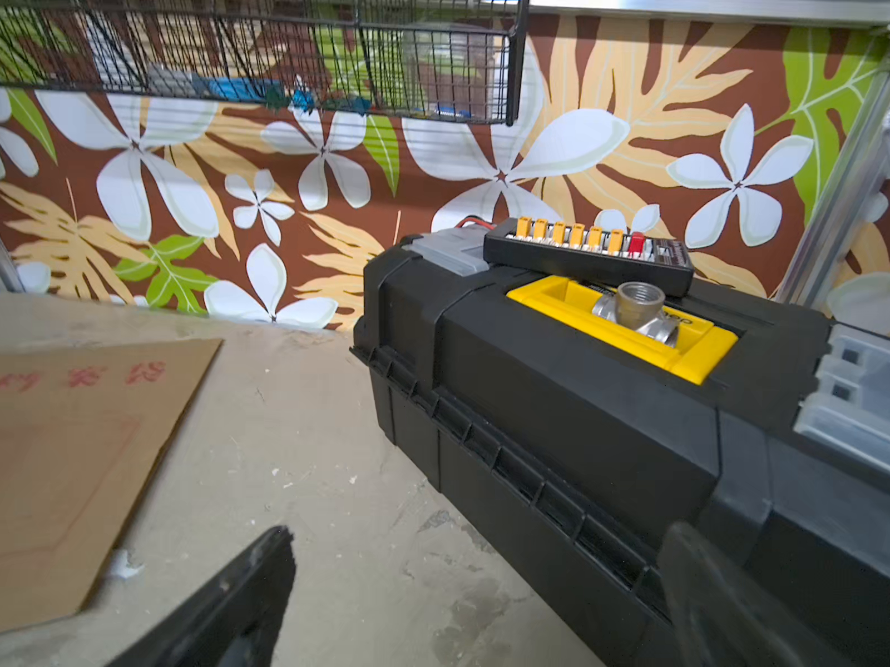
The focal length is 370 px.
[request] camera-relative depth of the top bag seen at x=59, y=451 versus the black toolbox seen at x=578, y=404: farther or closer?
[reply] farther
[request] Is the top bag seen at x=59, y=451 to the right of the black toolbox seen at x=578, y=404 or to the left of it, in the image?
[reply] left
